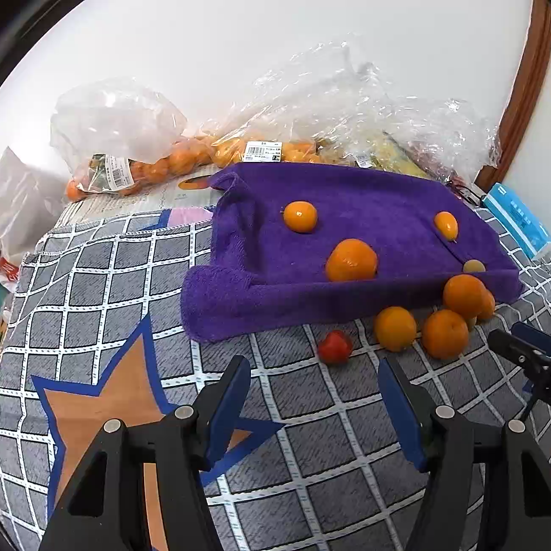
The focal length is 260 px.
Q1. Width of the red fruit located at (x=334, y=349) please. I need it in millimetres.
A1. 23

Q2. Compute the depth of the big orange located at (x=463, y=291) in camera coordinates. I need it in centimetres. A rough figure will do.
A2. 19

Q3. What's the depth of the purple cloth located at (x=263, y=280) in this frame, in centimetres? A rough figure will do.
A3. 17

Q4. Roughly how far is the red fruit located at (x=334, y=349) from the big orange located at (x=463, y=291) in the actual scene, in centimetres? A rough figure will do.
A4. 12

